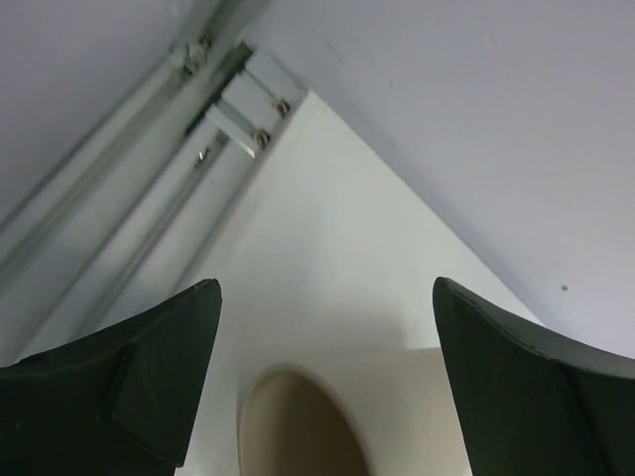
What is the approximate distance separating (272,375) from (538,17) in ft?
0.69

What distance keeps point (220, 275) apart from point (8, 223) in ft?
0.29

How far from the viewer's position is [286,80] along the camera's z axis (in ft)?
0.83

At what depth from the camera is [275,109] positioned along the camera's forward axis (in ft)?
0.79

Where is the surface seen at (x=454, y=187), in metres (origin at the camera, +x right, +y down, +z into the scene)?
(0.100, -0.039, 0.293)

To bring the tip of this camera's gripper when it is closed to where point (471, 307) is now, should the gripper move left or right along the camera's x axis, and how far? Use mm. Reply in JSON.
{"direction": "right", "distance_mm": 41}

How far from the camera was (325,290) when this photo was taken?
0.23 m

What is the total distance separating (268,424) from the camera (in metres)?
0.19

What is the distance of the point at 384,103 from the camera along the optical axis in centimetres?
25.5

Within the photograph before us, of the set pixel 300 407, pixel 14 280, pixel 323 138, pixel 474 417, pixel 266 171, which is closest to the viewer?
pixel 474 417

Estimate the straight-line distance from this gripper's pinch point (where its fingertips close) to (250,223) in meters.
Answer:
0.08

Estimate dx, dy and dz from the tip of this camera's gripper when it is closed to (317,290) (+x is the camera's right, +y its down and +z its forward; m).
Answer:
(-0.004, 0.011, 0.080)

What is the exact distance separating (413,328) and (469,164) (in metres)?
0.12

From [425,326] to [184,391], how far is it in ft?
0.67

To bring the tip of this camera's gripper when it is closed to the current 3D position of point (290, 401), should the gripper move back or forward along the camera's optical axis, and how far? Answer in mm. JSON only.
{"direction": "forward", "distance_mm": 39}

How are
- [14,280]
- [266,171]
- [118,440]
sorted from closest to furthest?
1. [118,440]
2. [14,280]
3. [266,171]

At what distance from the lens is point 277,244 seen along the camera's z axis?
0.716 ft

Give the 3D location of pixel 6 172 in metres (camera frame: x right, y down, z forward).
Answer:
(-0.115, -0.024, 0.139)

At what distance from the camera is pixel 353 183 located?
0.859ft

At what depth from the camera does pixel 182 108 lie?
21.4 centimetres

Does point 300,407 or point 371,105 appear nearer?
point 300,407

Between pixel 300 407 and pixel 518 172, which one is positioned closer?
pixel 300 407

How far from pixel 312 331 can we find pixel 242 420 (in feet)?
0.20

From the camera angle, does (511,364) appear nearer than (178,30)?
Yes

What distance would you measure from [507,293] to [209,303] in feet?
0.99

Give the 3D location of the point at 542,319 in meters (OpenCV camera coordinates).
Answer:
(0.220, 0.081, 0.385)

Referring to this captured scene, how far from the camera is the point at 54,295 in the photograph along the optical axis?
16.2 cm
